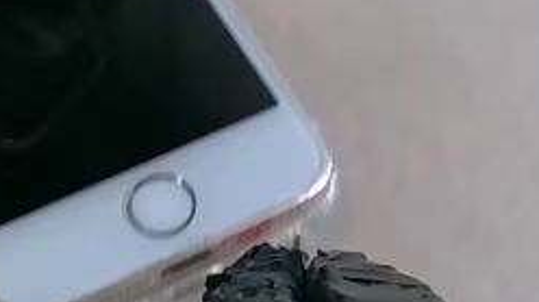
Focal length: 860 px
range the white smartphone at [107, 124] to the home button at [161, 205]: 1.7 cm
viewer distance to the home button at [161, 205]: 13.7 cm
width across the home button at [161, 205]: 1.1 cm
